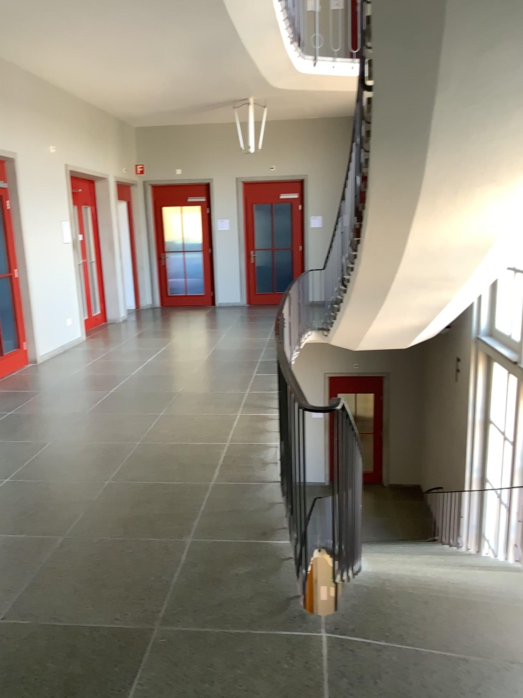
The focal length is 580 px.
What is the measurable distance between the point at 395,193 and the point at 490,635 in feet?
10.4

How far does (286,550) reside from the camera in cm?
292

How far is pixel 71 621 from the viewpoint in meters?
2.41

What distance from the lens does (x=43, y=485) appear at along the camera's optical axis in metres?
3.69

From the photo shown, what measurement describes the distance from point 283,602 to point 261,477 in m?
1.29

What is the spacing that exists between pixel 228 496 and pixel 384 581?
1102 millimetres

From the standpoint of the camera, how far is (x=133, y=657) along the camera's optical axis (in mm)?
2205

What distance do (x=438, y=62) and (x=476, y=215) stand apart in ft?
5.68

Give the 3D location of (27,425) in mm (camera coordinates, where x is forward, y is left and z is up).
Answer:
(4773, 1920, -691)

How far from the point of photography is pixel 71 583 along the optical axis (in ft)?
8.75

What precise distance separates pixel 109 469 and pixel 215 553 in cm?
130

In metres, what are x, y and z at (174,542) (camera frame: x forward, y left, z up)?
(3.00, 0.45, -1.04)

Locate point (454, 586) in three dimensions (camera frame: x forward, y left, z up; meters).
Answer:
(2.84, -0.95, -1.20)

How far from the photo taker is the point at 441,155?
157 inches

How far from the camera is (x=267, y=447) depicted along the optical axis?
4250 mm

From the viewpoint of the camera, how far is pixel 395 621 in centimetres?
236

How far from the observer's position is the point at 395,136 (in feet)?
12.9

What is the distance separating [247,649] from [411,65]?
10.1 feet
